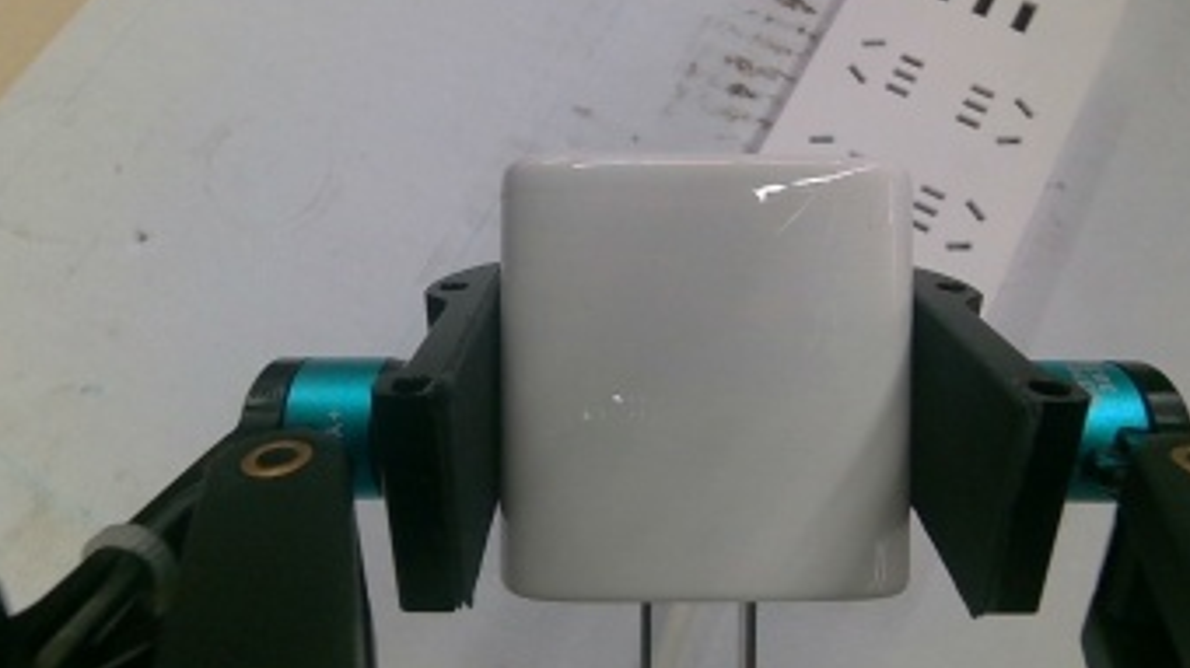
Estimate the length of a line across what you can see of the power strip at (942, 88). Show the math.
Real size ≈ 8.5 cm
Endpoints: (826, 35), (1062, 143)
Apparent size = √((1062 - 826)² + (143 - 35)²) = 260 px
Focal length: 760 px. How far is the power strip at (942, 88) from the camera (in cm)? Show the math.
Depth = focal length · real size / apparent size = 760 · 8.5 / 260 = 24.8 cm
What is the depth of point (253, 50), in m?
0.308
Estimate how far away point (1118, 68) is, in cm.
28.4
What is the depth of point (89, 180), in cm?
29.5
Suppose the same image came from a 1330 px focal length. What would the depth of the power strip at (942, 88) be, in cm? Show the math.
Depth = focal length · real size / apparent size = 1330 · 8.5 / 260 = 43.5 cm
